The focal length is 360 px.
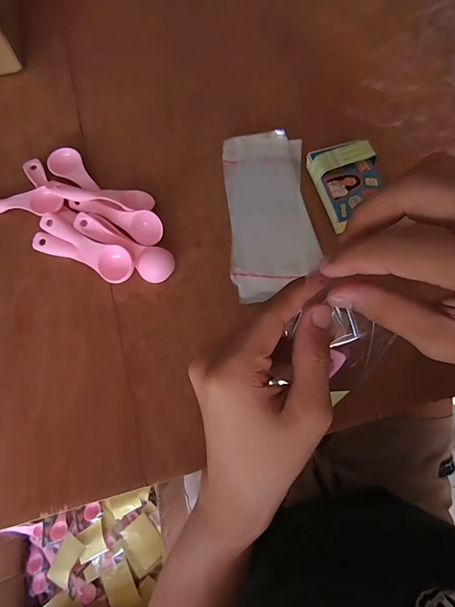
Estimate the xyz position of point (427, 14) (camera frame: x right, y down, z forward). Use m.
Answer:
(0.290, -0.419, 0.529)

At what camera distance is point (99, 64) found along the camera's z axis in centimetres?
49.6

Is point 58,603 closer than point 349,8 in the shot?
No

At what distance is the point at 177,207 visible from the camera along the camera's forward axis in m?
0.422

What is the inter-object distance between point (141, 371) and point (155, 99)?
13.81 inches

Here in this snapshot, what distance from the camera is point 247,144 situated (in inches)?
17.22

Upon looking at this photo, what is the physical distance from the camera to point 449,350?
176 millimetres

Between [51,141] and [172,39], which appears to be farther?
[172,39]

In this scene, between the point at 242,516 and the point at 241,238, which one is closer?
the point at 242,516

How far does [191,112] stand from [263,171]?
130mm

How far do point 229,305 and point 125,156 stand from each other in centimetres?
23.4

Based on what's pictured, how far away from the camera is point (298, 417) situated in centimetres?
19.0

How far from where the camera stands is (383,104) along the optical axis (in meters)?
0.469

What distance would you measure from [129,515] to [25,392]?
0.650m

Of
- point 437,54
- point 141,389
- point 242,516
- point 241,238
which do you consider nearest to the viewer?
point 242,516

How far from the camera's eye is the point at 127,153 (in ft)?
1.470

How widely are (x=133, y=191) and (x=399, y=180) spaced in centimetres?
31.4

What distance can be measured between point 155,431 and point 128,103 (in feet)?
1.333

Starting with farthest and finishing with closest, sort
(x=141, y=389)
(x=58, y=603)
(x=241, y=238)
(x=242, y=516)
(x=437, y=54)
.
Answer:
(x=58, y=603), (x=437, y=54), (x=241, y=238), (x=141, y=389), (x=242, y=516)

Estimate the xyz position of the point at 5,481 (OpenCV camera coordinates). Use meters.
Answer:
(-0.198, 0.159, 0.325)

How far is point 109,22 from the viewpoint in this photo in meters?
0.517

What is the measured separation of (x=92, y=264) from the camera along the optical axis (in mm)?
379

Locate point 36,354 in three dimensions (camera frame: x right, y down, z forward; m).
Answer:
(-0.194, 0.051, 0.369)
